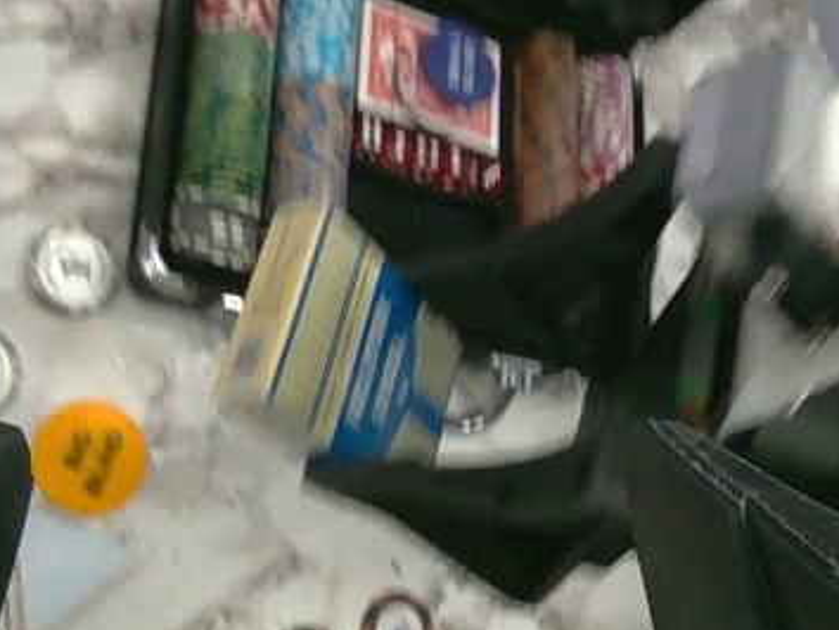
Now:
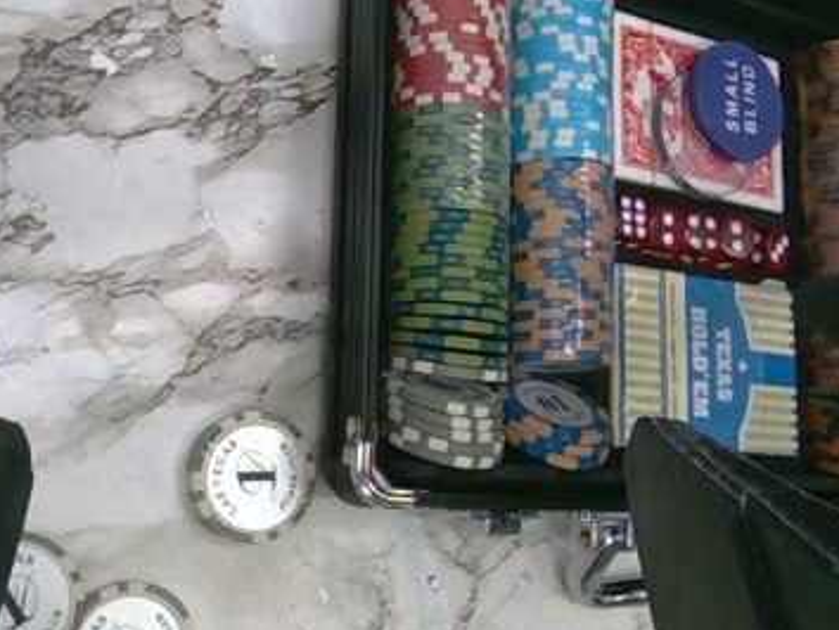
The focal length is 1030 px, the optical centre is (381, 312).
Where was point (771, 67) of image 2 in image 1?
[491, 48]
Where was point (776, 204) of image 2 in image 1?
[490, 143]
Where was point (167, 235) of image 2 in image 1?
[25, 102]
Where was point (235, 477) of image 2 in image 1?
[59, 263]
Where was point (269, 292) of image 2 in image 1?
[96, 152]
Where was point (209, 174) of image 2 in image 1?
[61, 69]
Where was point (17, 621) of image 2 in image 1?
out of view
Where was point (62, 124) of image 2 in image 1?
out of view
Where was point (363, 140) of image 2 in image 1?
[168, 49]
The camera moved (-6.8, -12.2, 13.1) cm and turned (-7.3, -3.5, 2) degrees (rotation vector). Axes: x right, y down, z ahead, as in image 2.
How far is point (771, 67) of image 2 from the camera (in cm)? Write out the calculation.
Match in image 1: (491, 48)
Lens distortion: small
With the camera's turn undone = (491, 48) rotated by (7.3, 3.5, -2) degrees = (549, -105)
Disparity in x = 549 - 771 = -222 px
Pixels from centre = 549 - 381 = 168 px
Depth = (focal length * move right - pixels from centre * move ahead) / disparity = (1030 * (-6.8) - 168 * 13.1) / (-222) = (-7004 - 2200.8) / (-222) = -9204.8 / (-222) = 41.5 cm
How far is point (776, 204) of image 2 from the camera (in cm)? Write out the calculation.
Match in image 1: (490, 143)
Lens distortion: small
With the camera's turn undone = (490, 143) rotated by (7.3, 3.5, -2) degrees = (550, -2)
Disparity in x = 550 - 776 = -226 px
Pixels from centre = 550 - 381 = 169 px
Depth = (focal length * move right - pixels from centre * move ahead) / disparity = (1030 * (-6.8) - 169 * 13.1) / (-226) = (-7004 - 2213.9) / (-226) = -9217.9 / (-226) = 40.8 cm
